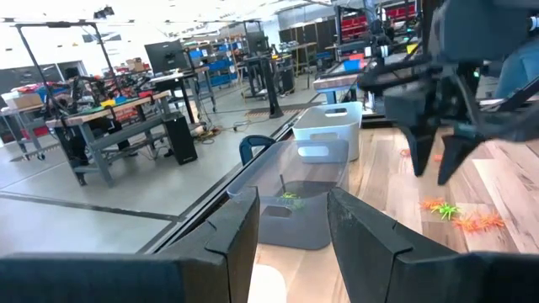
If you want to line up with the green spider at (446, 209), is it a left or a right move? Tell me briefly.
right
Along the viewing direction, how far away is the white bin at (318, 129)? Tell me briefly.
Roughly 54.5 centimetres from the viewpoint.
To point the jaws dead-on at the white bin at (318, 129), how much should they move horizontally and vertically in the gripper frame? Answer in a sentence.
The gripper should go 8.2 centimetres to the right and 8.4 centimetres down.
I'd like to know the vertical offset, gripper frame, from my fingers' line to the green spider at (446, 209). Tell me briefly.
Jog 14.1 centimetres down.
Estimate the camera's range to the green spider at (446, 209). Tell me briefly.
Somewhere near 36.7 centimetres.
